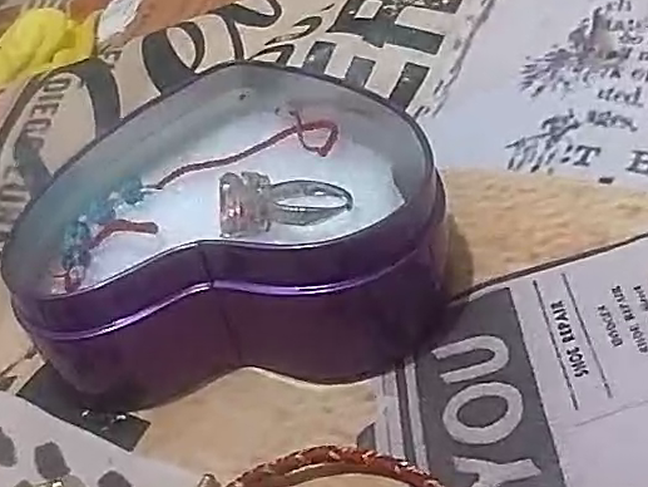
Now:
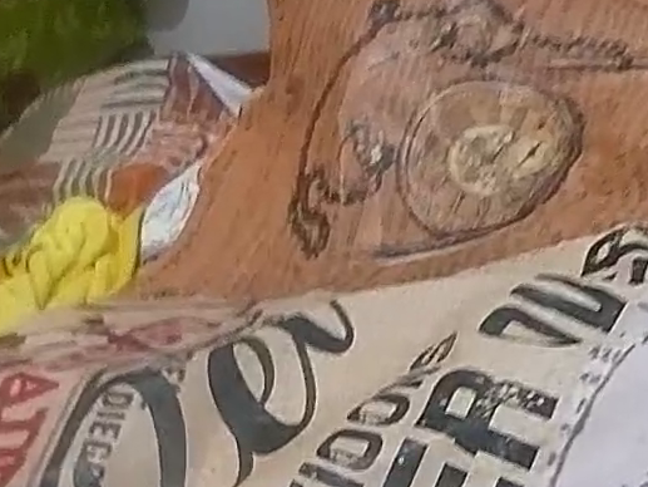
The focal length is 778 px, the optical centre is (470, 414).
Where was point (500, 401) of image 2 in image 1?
[407, 3]
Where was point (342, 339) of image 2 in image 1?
[270, 15]
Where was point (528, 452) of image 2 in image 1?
[434, 40]
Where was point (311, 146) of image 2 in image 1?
out of view
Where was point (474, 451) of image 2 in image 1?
[382, 44]
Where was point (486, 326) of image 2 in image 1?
out of view
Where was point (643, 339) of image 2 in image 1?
out of view
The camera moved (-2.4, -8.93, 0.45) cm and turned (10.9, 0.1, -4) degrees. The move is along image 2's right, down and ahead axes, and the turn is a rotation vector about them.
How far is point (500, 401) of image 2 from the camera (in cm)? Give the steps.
Match in image 1: (407, 3)
Lens distortion: too large to triangulate
Estimated depth ~ 25.8 cm
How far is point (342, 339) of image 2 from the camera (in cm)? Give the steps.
Match in image 1: (270, 15)
Lens distortion: too large to triangulate
Estimated depth ~ 32.8 cm
